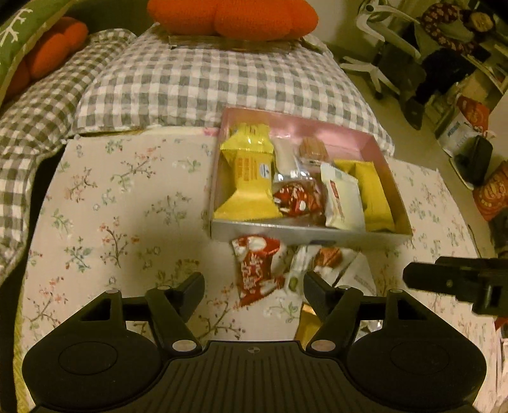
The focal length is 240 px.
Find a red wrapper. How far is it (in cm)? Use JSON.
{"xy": [256, 270], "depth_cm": 22.6}
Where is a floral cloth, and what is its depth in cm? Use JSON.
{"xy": [121, 197], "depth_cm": 26.3}
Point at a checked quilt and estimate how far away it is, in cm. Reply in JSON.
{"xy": [197, 83], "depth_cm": 31.3}
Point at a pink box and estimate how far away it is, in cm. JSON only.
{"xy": [305, 233], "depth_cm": 24.5}
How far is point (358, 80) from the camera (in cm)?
147.2
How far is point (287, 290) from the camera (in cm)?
23.2
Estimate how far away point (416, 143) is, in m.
1.191
